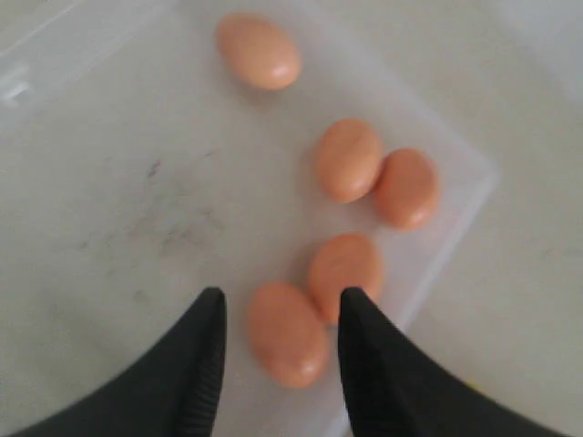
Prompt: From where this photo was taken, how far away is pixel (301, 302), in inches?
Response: Depth: 9.4 in.

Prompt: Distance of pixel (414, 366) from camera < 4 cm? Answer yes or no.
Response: no

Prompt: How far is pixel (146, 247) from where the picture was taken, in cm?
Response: About 25.8 cm from the camera.

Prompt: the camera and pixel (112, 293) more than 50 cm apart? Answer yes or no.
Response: no

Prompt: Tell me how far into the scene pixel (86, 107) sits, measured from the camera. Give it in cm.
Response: Close to 26.4 cm.

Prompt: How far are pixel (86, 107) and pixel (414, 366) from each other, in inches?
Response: That's roughly 9.7 in.

